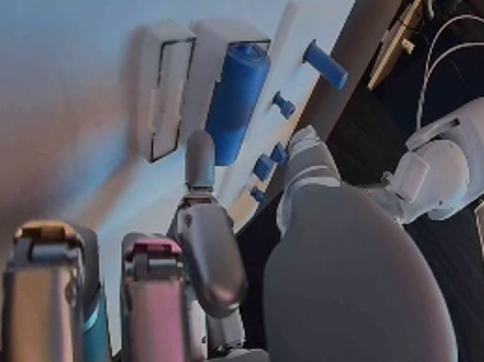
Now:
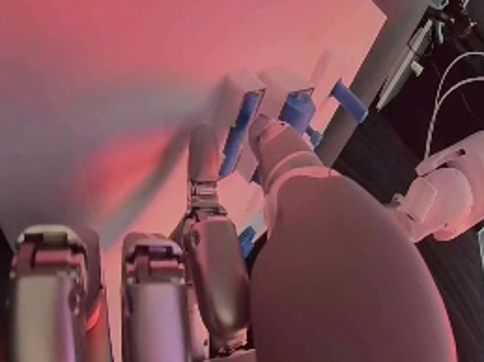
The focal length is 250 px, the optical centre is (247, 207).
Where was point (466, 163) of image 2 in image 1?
[460, 134]
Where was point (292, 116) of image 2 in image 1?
[241, 74]
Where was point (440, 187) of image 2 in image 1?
[432, 162]
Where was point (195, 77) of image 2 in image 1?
[98, 30]
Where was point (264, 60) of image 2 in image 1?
[200, 8]
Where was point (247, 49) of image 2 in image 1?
out of view
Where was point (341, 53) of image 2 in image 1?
[312, 9]
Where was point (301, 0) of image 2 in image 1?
out of view
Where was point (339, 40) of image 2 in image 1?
out of view
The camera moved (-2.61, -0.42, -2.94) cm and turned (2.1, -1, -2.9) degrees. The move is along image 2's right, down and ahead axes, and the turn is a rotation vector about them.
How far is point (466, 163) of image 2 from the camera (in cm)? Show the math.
Same point in image 1: (460, 134)
Lens distortion: too large to triangulate
Depth: about 29.4 cm
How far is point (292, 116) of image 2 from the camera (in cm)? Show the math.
Same point in image 1: (241, 74)
Lens distortion: too large to triangulate
Depth: about 14.5 cm
